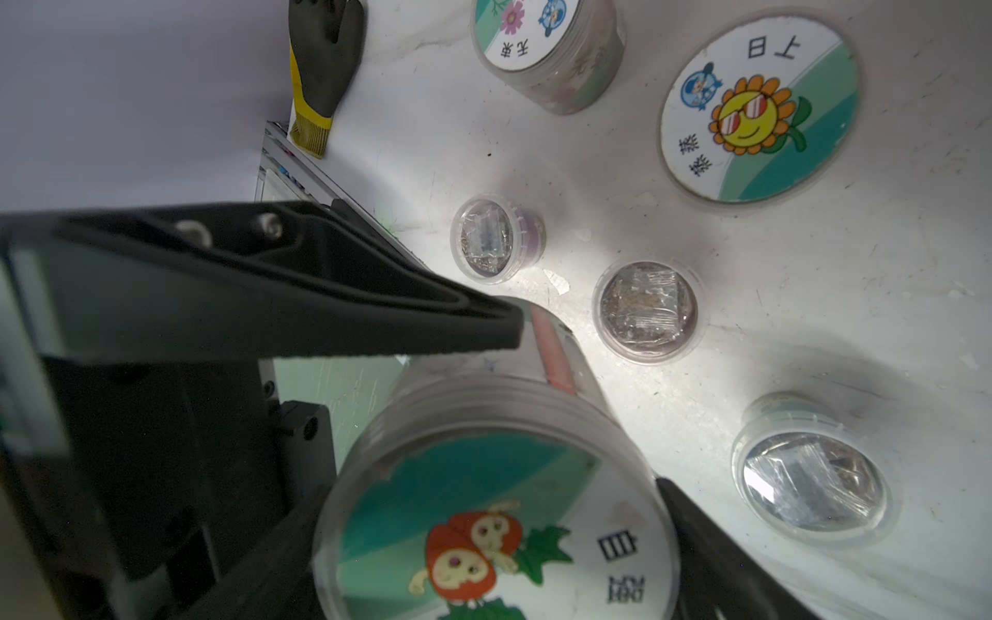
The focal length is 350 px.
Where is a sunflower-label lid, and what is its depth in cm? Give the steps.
Pixel: (762, 97)
Opposite edges: (705, 46), (814, 171)
Size in pixels = sqrt((814 - 705)**2 + (171 - 46)**2) = 166 px
True size ~ 7.5 cm
Distance from the camera = focal length * true size / size in pixels = 350 * 7.5 / 166 = 15.8 cm
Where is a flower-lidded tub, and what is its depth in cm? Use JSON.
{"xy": [549, 46], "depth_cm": 21.0}
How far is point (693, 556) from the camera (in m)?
0.073
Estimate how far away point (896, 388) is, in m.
0.211
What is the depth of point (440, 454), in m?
0.071
